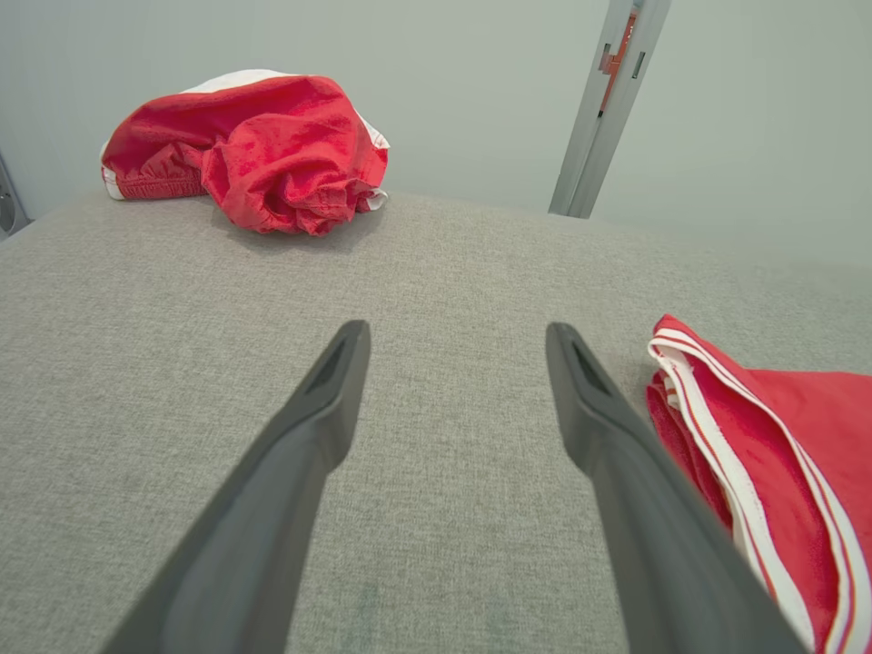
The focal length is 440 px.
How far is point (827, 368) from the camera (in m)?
0.296
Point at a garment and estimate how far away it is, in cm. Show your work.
Pixel: (260, 139)
Endpoints: (114, 132), (386, 166)
Apparent size = sqrt((386 - 114)^2 + (166 - 132)^2) = 274 px
True size ≈ 20.8 cm
Depth = focal length * true size / apparent size = 440 * 20.8 / 274 = 33.4 cm
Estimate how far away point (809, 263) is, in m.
0.454
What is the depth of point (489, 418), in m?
0.226
